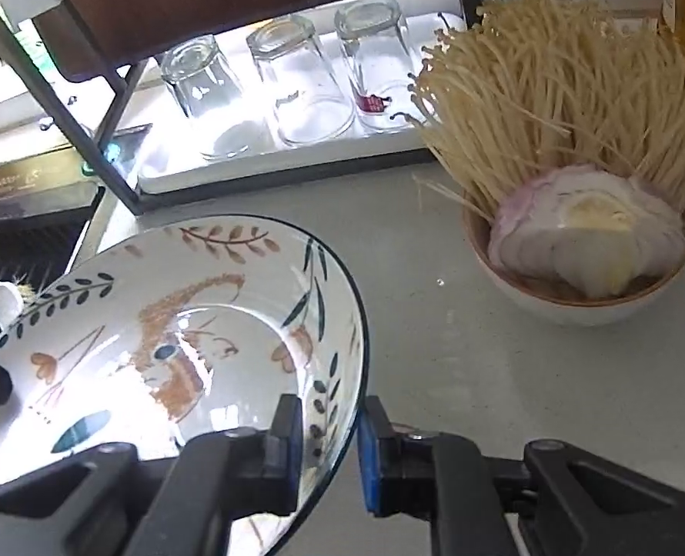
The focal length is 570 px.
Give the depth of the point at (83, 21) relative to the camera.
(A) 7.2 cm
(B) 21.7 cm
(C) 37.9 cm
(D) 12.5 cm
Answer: C
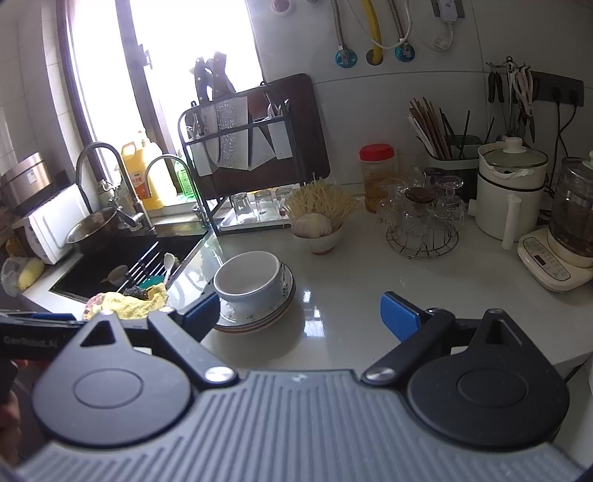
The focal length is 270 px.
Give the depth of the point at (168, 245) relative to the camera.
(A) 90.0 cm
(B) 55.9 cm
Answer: A
